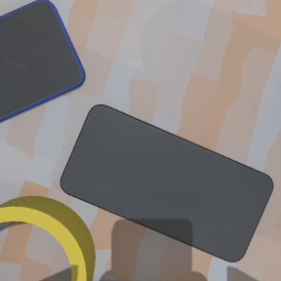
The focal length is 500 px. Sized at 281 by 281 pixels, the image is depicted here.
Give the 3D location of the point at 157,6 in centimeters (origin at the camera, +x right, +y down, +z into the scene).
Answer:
(1.3, -10.2, 38.0)

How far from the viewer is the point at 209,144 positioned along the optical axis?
38.2 centimetres

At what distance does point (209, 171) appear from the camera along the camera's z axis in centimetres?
37.5

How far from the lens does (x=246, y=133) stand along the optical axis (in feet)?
1.249

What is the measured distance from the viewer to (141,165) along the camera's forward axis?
377 mm

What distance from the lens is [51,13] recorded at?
0.375 m

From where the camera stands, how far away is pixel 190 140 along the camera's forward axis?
38.3 centimetres

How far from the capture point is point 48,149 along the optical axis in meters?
0.387

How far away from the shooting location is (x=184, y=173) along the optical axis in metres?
0.376

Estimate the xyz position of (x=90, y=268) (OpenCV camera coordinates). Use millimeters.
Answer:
(-36, 92, 360)

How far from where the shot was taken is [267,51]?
14.87 inches
